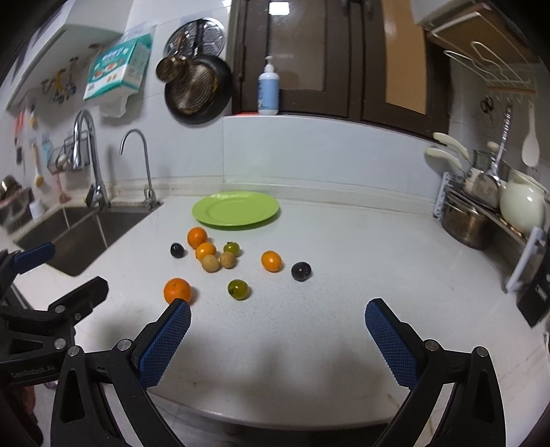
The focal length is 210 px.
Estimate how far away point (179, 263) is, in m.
0.343
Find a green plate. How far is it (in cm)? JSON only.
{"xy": [232, 208], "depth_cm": 54.5}
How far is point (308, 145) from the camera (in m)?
0.557
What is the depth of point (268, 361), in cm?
20.2
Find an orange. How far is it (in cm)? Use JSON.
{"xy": [176, 287], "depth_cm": 24.9}
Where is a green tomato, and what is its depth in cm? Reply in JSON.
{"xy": [237, 287], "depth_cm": 27.4}
